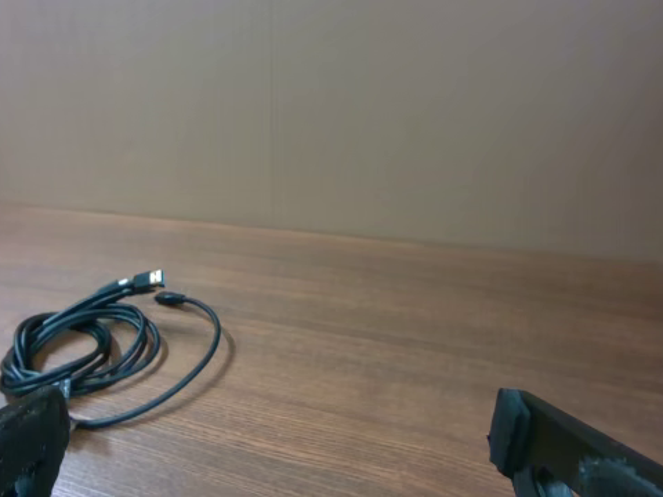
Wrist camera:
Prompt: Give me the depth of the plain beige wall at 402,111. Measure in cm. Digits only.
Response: 56.9

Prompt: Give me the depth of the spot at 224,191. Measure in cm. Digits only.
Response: 66.3

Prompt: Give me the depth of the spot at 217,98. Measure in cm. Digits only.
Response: 60.6

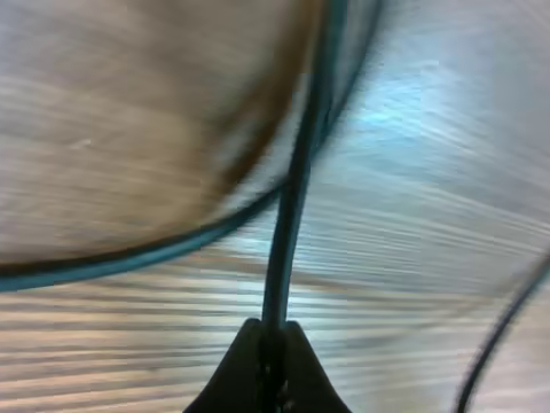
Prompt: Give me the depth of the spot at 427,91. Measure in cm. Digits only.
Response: 11.0

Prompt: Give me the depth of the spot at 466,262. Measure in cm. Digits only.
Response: 16.8

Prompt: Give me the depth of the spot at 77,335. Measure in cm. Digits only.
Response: 10.8

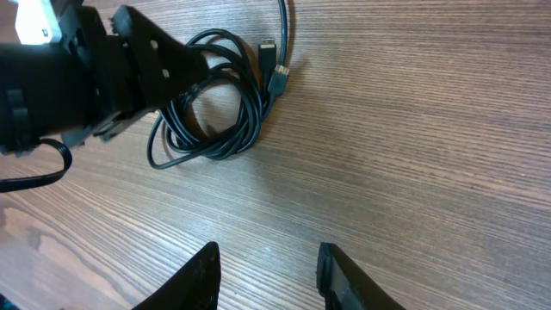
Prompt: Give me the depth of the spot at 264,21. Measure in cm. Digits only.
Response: 27.0

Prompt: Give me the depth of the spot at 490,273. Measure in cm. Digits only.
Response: 20.3

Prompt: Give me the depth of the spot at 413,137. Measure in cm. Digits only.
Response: 22.0

